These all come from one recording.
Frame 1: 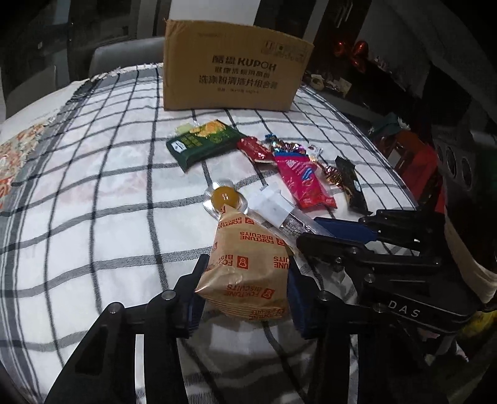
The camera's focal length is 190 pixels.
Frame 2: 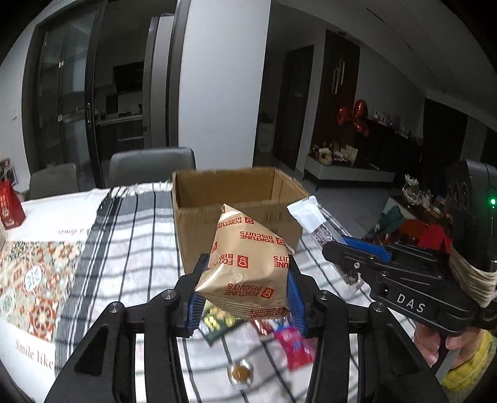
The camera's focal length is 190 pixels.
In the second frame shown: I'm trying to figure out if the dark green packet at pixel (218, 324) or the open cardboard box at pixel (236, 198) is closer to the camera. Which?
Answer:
Comparing the dark green packet at pixel (218, 324) and the open cardboard box at pixel (236, 198), the smaller distance from the camera belongs to the dark green packet.
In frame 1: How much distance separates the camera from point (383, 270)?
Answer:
The picture puts point (383, 270) at a depth of 3 inches.
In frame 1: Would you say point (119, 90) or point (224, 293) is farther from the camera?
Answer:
Between point (119, 90) and point (224, 293), the more distant from the lens is point (119, 90).
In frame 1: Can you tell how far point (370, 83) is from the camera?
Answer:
The range from the camera to point (370, 83) is 80 inches.
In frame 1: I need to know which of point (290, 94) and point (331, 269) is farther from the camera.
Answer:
Of point (290, 94) and point (331, 269), the one with the larger depth is point (290, 94).
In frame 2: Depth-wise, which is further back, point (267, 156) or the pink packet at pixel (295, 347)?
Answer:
Of point (267, 156) and the pink packet at pixel (295, 347), the one with the larger depth is point (267, 156).
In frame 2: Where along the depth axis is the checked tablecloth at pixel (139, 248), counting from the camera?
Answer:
The checked tablecloth at pixel (139, 248) has a depth from the camera of 15 inches.
